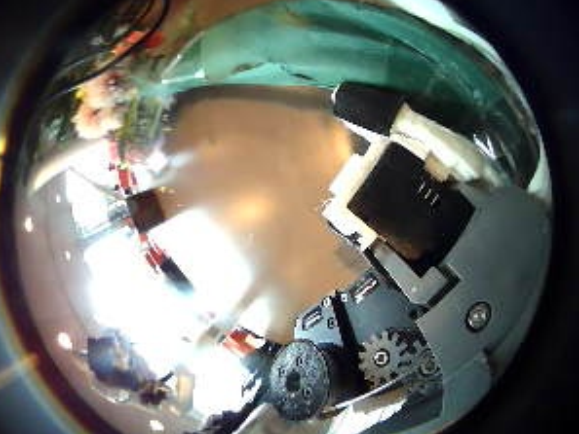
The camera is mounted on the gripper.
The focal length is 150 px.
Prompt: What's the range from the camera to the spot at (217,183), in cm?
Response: I'd say 16.5 cm.

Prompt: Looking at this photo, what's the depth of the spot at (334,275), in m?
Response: The spot at (334,275) sits about 0.141 m away.

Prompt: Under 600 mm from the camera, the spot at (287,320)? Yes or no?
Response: Yes.

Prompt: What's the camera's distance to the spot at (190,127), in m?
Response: Close to 0.149 m.

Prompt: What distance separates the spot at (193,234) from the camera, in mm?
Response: Looks like 259 mm.

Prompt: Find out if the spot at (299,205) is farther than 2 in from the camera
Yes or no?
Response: Yes.

